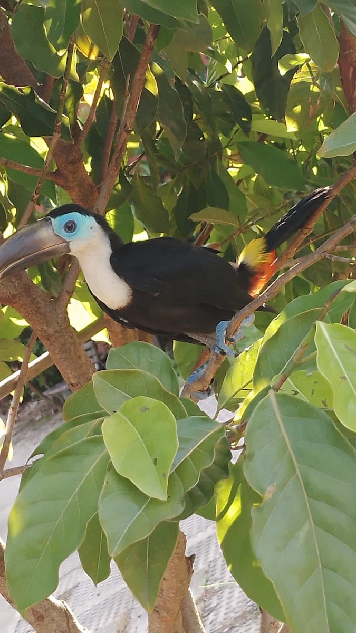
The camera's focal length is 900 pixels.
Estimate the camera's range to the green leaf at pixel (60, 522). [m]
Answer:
0.84 m
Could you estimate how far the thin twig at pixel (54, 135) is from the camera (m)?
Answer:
1.23 m
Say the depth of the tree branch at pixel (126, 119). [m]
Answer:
1.28 m
